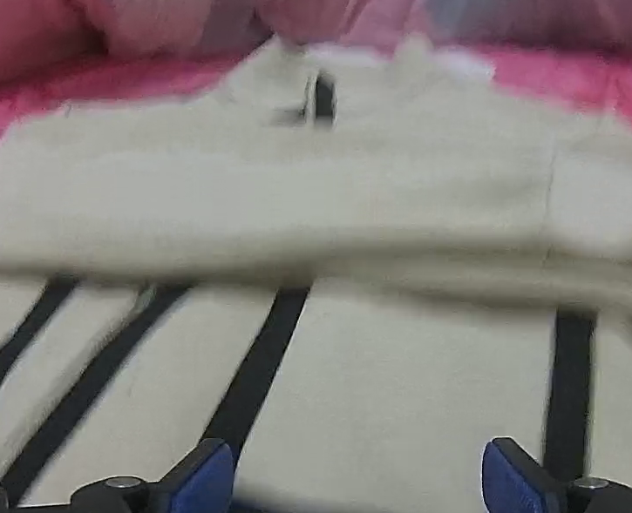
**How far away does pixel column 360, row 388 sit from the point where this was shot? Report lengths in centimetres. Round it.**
20 centimetres

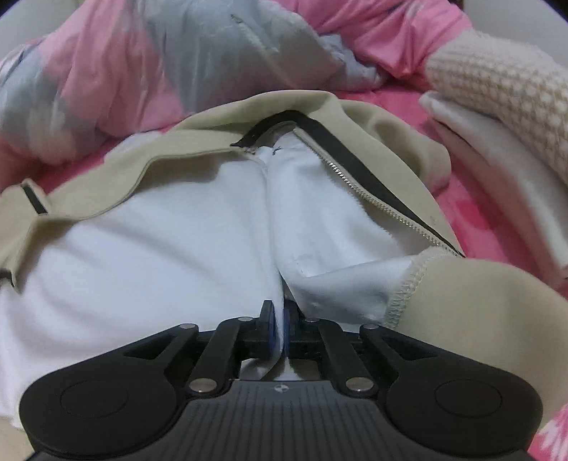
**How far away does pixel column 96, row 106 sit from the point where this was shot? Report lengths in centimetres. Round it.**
31 centimetres

